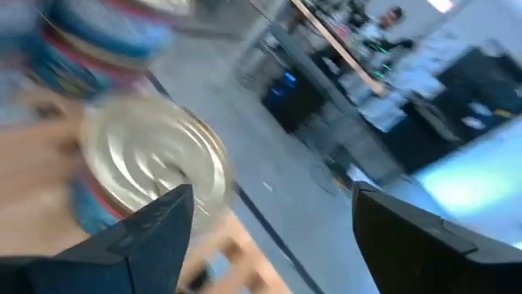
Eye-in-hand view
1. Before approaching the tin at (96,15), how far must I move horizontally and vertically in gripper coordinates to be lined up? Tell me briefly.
It's 84 mm left and 69 mm up.
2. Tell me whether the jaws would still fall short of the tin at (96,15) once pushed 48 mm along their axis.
Yes
